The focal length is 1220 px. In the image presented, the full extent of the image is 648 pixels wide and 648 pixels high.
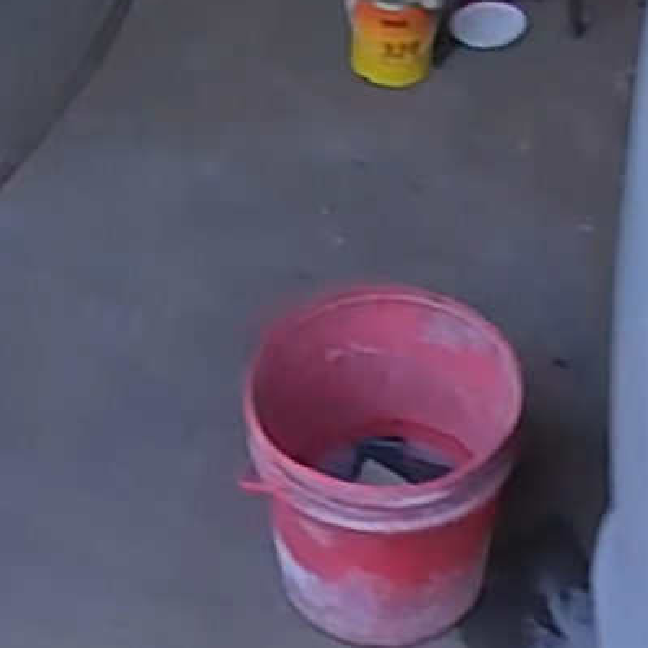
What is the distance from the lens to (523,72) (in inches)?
98.56

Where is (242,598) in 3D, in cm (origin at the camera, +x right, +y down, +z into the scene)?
(-10.8, 36.0, 158.9)

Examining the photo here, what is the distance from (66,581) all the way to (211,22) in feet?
4.825

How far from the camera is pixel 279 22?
8.887ft

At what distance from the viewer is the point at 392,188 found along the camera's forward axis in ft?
7.413

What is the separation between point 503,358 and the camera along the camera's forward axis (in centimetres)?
141.9

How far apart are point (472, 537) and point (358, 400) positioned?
24.9 cm

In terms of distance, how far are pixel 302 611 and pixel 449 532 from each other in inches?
10.44

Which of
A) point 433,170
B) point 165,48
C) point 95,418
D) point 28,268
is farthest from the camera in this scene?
point 165,48

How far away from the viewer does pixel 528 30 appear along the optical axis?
2.623 metres

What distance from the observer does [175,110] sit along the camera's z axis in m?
2.469

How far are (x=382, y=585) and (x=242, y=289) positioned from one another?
716mm

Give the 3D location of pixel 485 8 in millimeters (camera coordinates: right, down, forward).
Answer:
(351, -676, 2726)

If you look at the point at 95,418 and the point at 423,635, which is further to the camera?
the point at 95,418

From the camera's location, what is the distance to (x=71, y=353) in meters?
1.880

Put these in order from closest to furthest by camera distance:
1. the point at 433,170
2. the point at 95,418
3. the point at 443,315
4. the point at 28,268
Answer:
the point at 443,315
the point at 95,418
the point at 28,268
the point at 433,170

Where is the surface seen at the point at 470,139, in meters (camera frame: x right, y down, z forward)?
(0.277, -0.343, 2.342)

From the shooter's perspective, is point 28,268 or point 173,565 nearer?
point 173,565

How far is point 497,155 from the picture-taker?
2262 mm

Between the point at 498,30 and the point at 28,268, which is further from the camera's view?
the point at 498,30

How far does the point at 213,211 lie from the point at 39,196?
11.49 inches

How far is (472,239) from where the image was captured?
2047 millimetres

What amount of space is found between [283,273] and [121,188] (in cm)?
34.4
